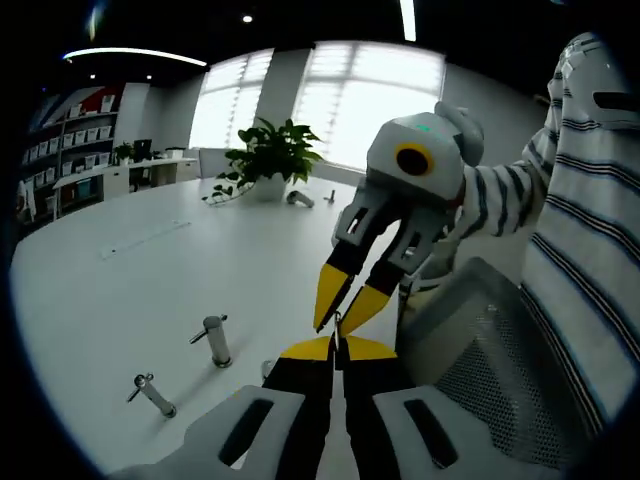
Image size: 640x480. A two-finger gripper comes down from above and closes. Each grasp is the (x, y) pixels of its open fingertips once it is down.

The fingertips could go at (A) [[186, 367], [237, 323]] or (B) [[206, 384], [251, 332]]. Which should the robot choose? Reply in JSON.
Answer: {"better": "A", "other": "slips"}

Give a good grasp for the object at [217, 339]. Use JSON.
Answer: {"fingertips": [[186, 340], [244, 346]]}

